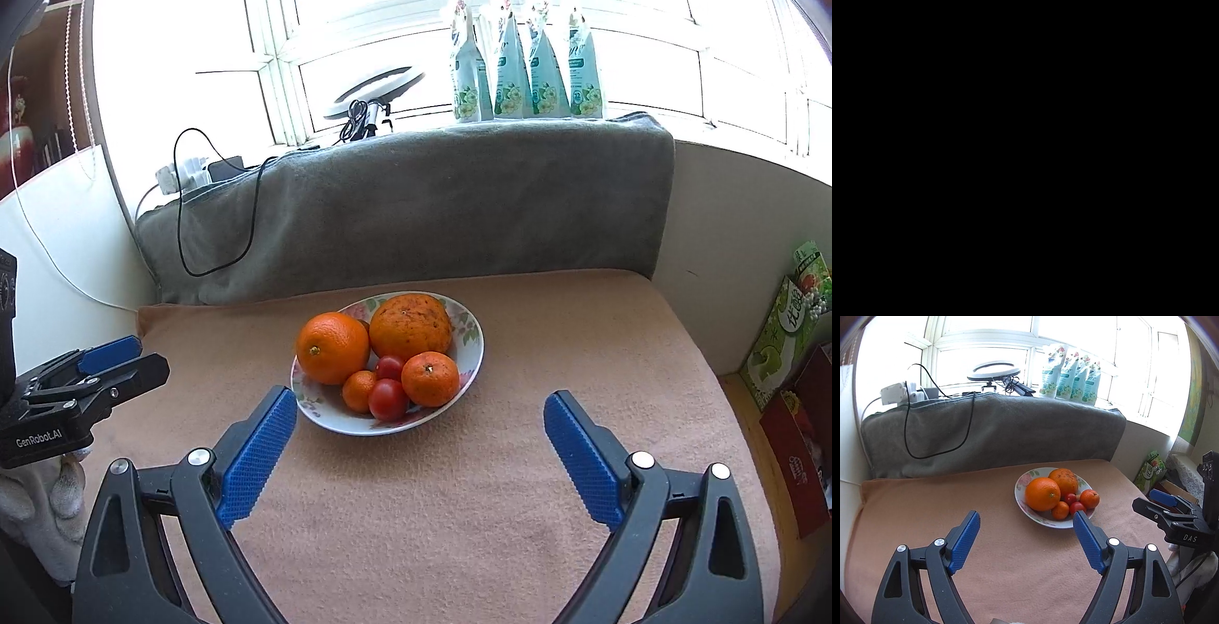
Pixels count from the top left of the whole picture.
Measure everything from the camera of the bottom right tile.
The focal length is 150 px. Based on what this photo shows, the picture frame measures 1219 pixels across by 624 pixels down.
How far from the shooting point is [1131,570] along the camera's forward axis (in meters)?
0.179

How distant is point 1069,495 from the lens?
278mm

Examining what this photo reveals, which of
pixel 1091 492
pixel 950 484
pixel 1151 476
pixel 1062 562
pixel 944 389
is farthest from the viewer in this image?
pixel 944 389

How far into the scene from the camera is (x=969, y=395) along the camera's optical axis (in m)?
0.277

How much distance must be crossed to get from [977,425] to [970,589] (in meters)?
0.310

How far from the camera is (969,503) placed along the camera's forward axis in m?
0.291

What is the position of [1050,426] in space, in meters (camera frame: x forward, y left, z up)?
(0.348, -0.060, 0.119)

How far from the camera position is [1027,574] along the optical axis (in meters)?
0.186

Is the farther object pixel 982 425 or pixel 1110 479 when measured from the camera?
pixel 1110 479

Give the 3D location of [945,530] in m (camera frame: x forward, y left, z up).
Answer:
(0.230, 0.153, -0.107)

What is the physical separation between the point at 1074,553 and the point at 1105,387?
1510 mm

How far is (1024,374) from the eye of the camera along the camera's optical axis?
913 mm

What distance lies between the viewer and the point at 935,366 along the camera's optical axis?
25.41 inches

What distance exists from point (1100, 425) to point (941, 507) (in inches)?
18.97

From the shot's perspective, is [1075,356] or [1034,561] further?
[1075,356]

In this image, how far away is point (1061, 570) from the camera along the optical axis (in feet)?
0.629

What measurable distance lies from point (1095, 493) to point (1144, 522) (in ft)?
0.624
